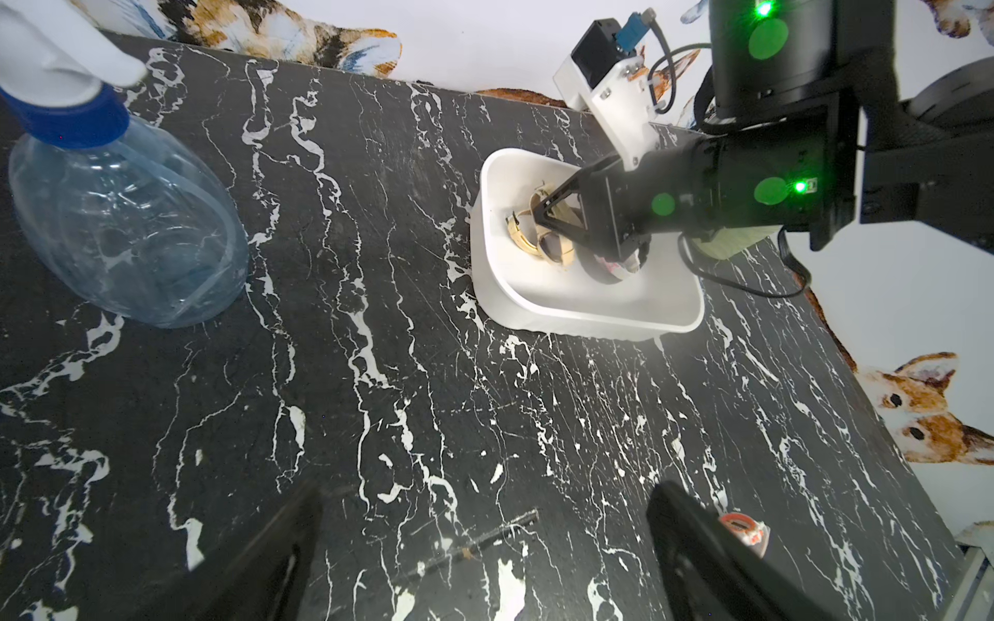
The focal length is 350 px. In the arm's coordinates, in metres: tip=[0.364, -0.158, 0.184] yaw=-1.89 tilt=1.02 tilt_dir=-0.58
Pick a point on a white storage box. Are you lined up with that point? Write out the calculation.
White storage box: pixel (650, 305)
Spot straight below the gripper: (390, 502)
Gap right in the picture ≈ 0.266 m
Gap up in the picture ≈ 0.185 m
Picture right, in the arm's axes = (cos(yaw), sin(yaw)) = (cos(-1.89), sin(-1.89)) = (-0.314, -0.949)
Picture up, in the arm's axes = (-sin(yaw), cos(yaw)) = (0.949, -0.314)
Move = gap right · picture right + gap up · picture up = 0.266 · (-0.314, -0.949) + 0.185 · (0.949, -0.314) = (0.092, -0.311) m
Target = tip + move = (0.364, -0.158) + (0.092, -0.311) = (0.456, -0.469) m
Distance to move = √(0.092² + (-0.311)²) = 0.324 m
Lined up (within 0.02 m)? 0.324 ≥ 0.02, so no
